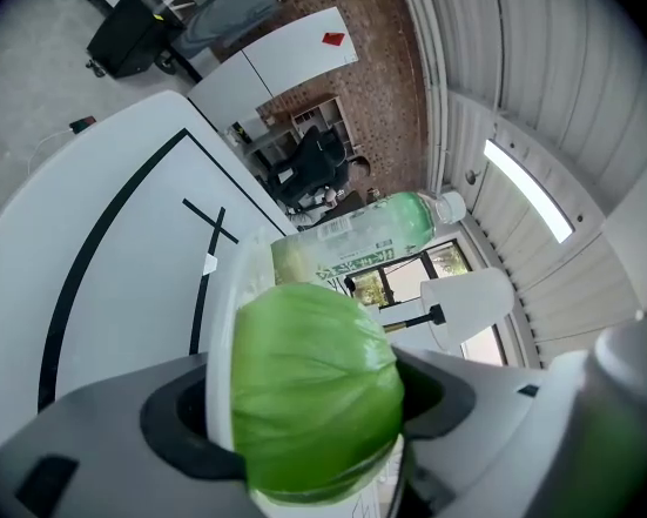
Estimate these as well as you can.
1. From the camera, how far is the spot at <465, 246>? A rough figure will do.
9 ft.
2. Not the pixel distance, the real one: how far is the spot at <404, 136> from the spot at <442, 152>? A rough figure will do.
2 ft.
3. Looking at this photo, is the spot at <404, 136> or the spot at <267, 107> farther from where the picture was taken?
The spot at <404, 136>.
